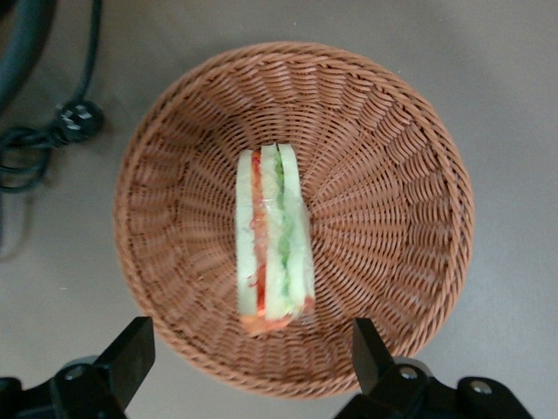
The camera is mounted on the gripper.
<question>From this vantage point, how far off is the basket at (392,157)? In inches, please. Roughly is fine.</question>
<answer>The basket at (392,157) sits about 11 in away.</answer>
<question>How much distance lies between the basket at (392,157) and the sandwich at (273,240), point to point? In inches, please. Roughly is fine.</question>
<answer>Best guess: 5 in.</answer>
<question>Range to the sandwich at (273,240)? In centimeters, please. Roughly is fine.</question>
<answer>It's about 25 cm away.</answer>
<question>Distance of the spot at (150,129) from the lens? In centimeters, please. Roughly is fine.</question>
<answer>It's roughly 28 cm from the lens.</answer>
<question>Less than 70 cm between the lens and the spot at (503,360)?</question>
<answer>yes</answer>
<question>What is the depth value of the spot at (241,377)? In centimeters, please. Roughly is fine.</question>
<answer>The depth is 29 cm.</answer>
